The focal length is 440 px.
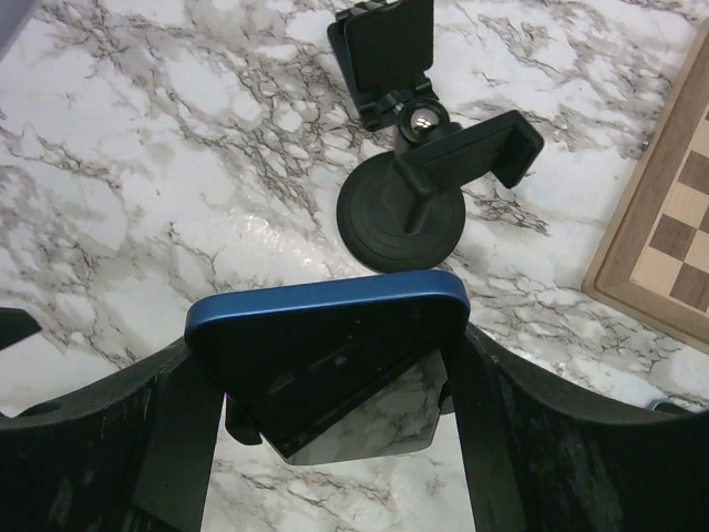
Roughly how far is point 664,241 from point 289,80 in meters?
0.359

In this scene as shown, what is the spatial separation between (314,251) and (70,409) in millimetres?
318

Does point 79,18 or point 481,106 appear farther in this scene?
point 79,18

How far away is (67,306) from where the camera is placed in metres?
0.394

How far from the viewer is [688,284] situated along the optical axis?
0.347m

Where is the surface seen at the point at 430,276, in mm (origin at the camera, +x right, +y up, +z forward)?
(17, -2, 103)

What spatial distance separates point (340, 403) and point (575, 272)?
30.6cm

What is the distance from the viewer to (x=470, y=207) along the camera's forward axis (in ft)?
1.277

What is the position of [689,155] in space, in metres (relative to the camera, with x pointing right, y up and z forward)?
(0.279, 0.095, 0.362)

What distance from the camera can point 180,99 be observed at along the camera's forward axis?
0.418m

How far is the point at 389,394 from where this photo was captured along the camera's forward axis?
0.475ft

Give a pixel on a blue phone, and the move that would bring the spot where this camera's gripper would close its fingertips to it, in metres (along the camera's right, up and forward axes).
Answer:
(332, 333), offset (0.000, 0.004, -0.041)

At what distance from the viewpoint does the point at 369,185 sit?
0.381 metres

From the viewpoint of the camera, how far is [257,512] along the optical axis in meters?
0.362

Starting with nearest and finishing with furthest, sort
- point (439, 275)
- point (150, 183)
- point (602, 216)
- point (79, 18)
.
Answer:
point (439, 275)
point (602, 216)
point (150, 183)
point (79, 18)

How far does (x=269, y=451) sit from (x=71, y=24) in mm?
461

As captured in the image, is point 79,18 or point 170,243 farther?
point 79,18

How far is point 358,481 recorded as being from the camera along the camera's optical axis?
1.185 feet
